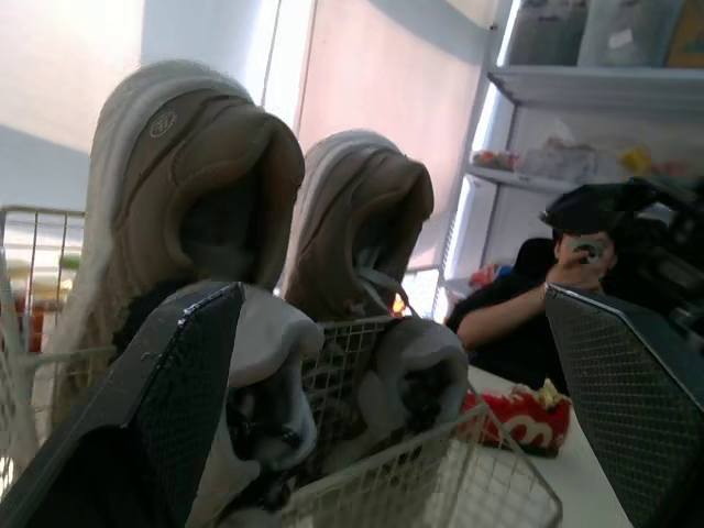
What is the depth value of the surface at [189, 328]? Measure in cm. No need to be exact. Approximately 7 cm.
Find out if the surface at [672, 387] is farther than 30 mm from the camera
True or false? true
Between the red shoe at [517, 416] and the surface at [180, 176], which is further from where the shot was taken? The red shoe at [517, 416], it's more distant.
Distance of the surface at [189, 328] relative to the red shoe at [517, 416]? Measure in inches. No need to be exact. Somewhere around 21 in.
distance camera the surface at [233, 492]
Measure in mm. 151 mm.
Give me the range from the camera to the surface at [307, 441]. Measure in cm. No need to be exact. 17 cm or so.
